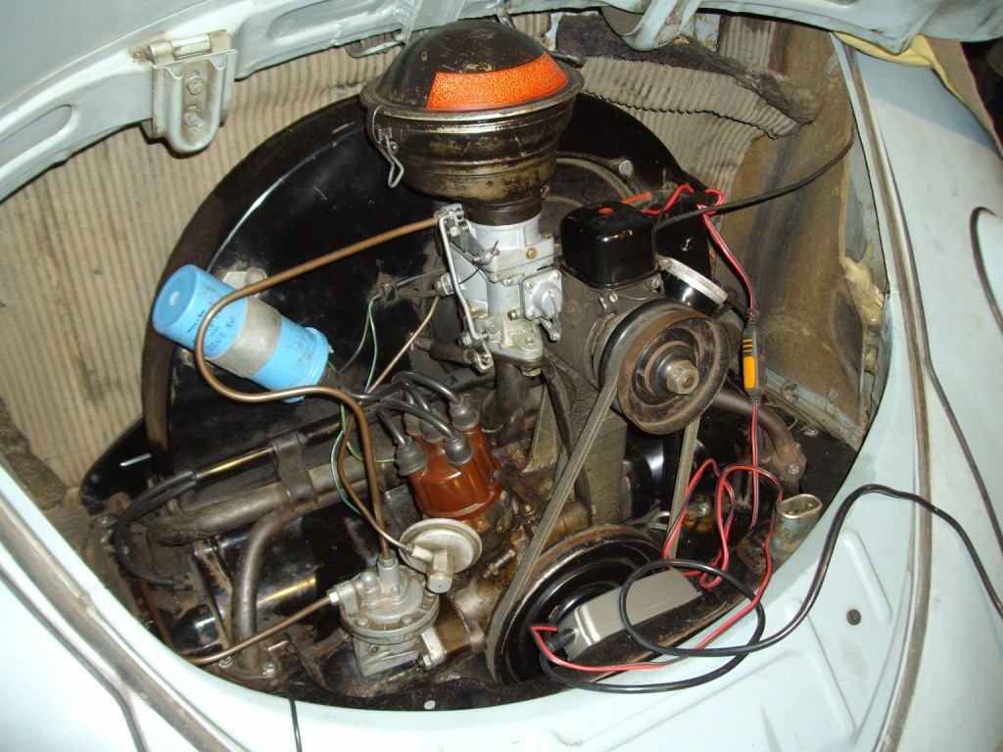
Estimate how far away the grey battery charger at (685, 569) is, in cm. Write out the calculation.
Opposite edges: (531, 633), (765, 614)
Actual span ≈ 19.9 cm
Apparent span = sqrt((765 - 531)^2 + (633 - 614)^2) = 235 px
Focal length ≈ 1040 px
Depth = focal length * actual span / apparent span = 1040 * 19.9 / 235 = 88.1 cm
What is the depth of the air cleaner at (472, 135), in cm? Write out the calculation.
Opposite edges: (361, 91), (551, 176)
Actual span ≈ 14.5 cm
Apparent span = sqrt((551 - 361)^2 + (176 - 91)^2) = 208 px
Depth = focal length * actual span / apparent span = 1040 * 14.5 / 208 = 72.5 cm
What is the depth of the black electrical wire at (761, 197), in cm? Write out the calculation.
Opposite edges: (655, 230), (853, 140)
Actual span ≈ 20.1 cm
Apparent span = sqrt((853 - 655)^2 + (230 - 140)^2) = 217 px
Depth = focal length * actual span / apparent span = 1040 * 20.1 / 217 = 96.3 cm
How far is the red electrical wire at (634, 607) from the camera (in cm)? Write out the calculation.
Opposite edges: (531, 627), (760, 596)
Actual span ≈ 20.5 cm
Apparent span = sqrt((760 - 531)^2 + (627 - 596)^2) = 231 px
Depth = focal length * actual span / apparent span = 1040 * 20.5 / 231 = 92.3 cm
